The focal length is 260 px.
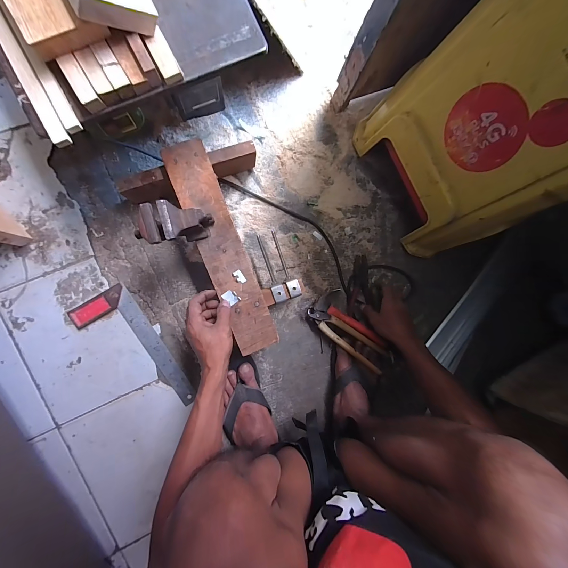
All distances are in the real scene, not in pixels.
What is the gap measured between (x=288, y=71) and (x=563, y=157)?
561 mm

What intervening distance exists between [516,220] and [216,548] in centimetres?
59.4

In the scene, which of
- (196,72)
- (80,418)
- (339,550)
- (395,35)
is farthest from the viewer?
(80,418)

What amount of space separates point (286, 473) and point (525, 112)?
1.906 feet

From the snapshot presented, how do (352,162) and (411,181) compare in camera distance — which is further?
(352,162)

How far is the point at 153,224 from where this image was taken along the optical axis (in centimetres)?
39.7

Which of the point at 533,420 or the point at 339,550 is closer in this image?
the point at 339,550

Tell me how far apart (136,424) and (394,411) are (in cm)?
58.0

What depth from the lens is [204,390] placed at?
404 mm

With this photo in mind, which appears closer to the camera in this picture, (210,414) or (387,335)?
(210,414)

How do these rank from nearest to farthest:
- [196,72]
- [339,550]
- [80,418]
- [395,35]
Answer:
1. [339,550]
2. [196,72]
3. [395,35]
4. [80,418]

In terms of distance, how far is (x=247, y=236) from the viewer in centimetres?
60.2

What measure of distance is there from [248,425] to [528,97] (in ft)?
2.254

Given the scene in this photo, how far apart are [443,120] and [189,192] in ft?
1.479

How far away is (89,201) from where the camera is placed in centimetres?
55.8

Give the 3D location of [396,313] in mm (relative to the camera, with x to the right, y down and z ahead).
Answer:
(237, 63, 544)

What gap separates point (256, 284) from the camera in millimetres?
498

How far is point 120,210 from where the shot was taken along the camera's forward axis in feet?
1.869

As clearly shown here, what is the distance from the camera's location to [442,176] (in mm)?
470

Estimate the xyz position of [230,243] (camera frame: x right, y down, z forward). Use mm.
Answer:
(-101, -76, 487)

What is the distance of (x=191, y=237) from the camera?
0.475 meters

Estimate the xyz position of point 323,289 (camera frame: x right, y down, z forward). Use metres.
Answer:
(0.095, 0.013, 0.624)

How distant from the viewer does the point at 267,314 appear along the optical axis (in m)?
0.500
